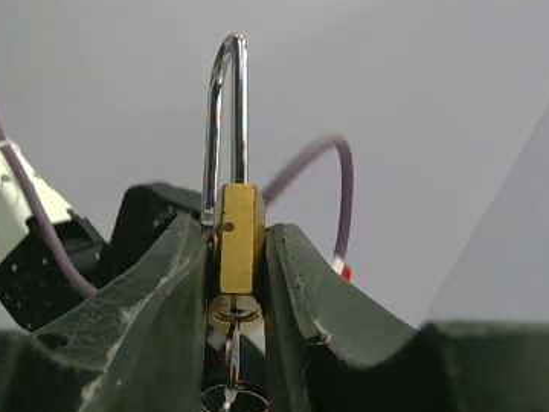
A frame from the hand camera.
<question>Which is nearer to the camera, would you say: the spot at pixel (407, 141) or the spot at pixel (206, 92)?</question>
<answer>spot at pixel (206, 92)</answer>
<question>How far away from the viewer does the spot at pixel (345, 301) sit? Report lengths in mm. A rough figure will do. Just the number.</question>
<answer>94</answer>
<question>Can you tell how far the spot at pixel (385, 397) is from the camera? Report lengths in mm. A rough figure will do. Just the number.</question>
<answer>35</answer>
<question>For the spot at pixel (514, 64) and the spot at pixel (64, 77), whose distance to the camera is larger?</question>
<answer>spot at pixel (514, 64)</answer>
<question>What's the range from the camera to the spot at pixel (354, 80)? Report lengths in mm. A rough figure will do. Just the number.</question>
<answer>840</answer>
